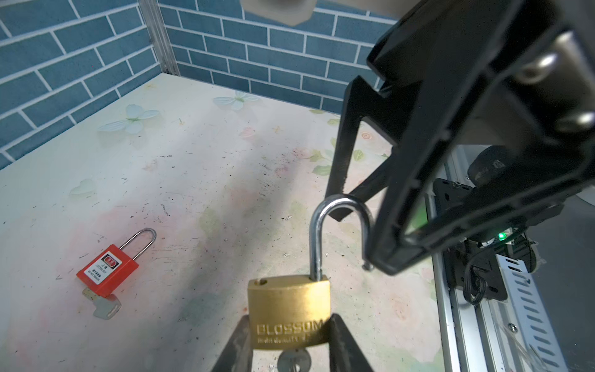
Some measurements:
### Which of the safety padlock near column 112, row 265 or the silver shackle has the larger y coordinate if y increases downward in the image?
the safety padlock

### If the silver key near column 108, row 305 and the silver shackle are sorted by x with reverse=False, which ends up last, the silver shackle or the silver key near column 108, row 305?
the silver shackle

### Starting above the silver key near column 108, row 305, does the gripper need to move left in the image to reach the silver shackle?
no

### Starting at the brass padlock near column 288, row 301 and applying the offset to the safety padlock near column 112, row 265 twice, on which side of the safety padlock near column 112, row 265 do you land, right or left?
left

### In the camera image, the brass padlock near column 288, row 301 is absent from which side of the safety padlock near column 112, row 265: right or left?
left

